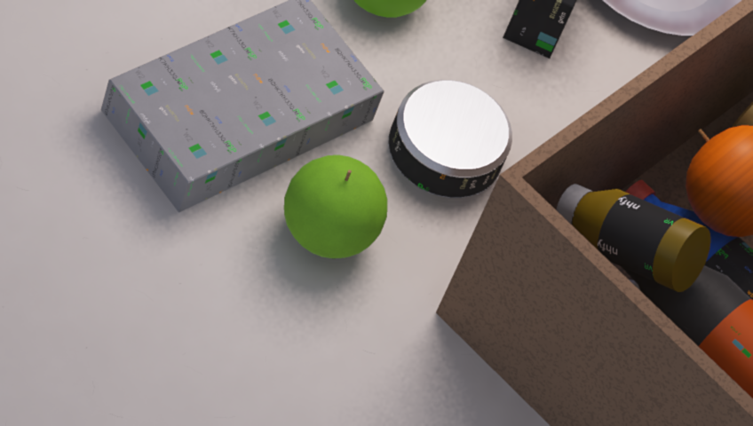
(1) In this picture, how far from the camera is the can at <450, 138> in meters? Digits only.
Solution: 2.08
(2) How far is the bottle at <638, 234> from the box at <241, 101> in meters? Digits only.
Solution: 0.32
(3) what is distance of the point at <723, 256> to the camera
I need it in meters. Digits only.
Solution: 2.03
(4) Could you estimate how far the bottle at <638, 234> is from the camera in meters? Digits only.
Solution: 1.91
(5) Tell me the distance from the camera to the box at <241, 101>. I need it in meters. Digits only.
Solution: 2.05
